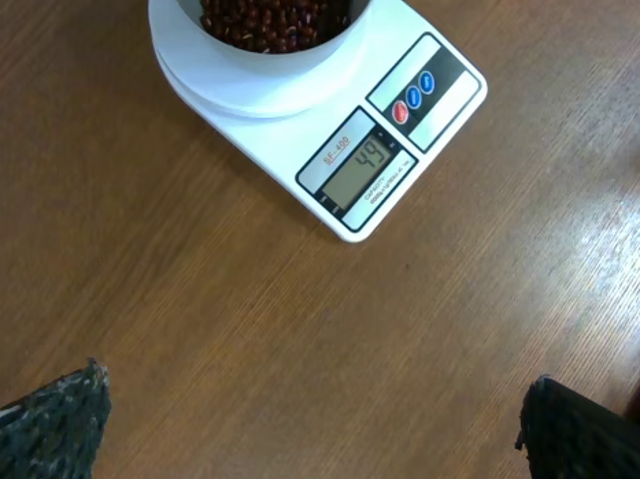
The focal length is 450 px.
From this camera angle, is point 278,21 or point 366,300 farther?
point 366,300

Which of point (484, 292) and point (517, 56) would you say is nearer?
point (484, 292)

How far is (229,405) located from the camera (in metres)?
0.293

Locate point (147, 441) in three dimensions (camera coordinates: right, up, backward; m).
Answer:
(-0.112, -0.131, -0.287)

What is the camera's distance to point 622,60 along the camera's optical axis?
338mm

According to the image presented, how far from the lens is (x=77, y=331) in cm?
29.4

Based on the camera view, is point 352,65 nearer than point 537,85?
Yes

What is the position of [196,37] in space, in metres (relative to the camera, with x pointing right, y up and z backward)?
(-0.078, 0.127, -0.280)

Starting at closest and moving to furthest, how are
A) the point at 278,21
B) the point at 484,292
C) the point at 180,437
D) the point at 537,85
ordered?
the point at 278,21
the point at 180,437
the point at 484,292
the point at 537,85

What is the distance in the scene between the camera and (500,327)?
1.011 ft

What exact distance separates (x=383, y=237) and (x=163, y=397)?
182 millimetres

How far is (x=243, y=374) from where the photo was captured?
29.5 cm

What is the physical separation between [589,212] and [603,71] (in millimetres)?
112

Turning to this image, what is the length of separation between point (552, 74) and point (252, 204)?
24.6 cm

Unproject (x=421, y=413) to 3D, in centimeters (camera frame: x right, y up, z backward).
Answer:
(6.8, -11.8, -29.8)

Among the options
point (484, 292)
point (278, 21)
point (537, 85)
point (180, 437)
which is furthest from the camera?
point (537, 85)

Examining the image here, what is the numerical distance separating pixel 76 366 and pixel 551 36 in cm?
41.6

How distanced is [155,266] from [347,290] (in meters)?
0.131

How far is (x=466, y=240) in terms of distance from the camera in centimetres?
31.4

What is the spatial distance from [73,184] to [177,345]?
13.3 cm

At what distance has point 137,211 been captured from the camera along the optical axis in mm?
306

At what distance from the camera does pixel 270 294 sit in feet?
0.994

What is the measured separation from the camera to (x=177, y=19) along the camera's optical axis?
28.2cm
